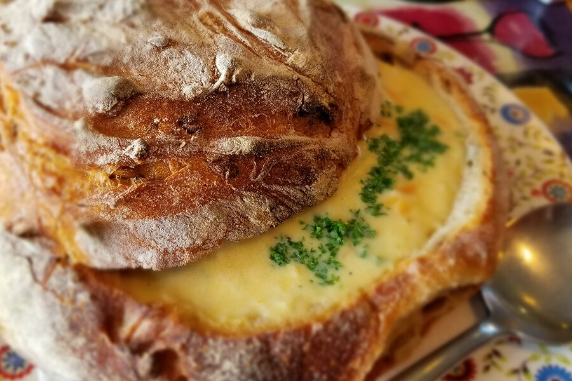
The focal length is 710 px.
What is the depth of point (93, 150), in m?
0.21
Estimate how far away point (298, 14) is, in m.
0.23
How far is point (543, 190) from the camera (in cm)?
28.5
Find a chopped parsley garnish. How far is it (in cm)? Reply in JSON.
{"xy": [372, 187], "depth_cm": 24.0}
